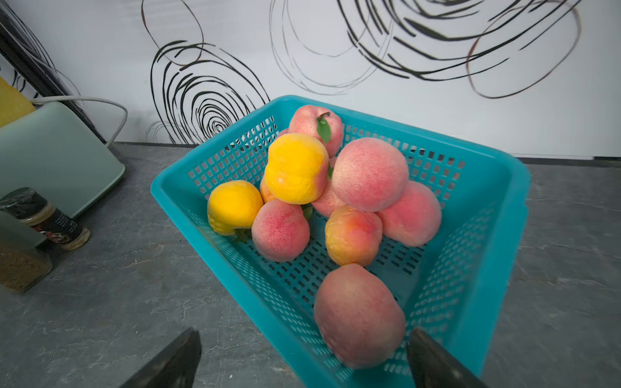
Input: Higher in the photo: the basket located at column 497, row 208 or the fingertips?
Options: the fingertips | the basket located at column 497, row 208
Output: the basket located at column 497, row 208
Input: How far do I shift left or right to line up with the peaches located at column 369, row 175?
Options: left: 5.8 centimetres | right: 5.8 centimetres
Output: right: 5.8 centimetres
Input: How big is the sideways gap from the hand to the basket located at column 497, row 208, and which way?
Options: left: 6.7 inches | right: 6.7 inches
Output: right: 6.7 inches
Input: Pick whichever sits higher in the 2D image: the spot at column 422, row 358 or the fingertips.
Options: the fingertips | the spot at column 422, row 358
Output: the fingertips
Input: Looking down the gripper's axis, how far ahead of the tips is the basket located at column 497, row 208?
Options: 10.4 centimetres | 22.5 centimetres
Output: 10.4 centimetres
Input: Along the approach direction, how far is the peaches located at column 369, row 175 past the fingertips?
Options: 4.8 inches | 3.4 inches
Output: 4.8 inches
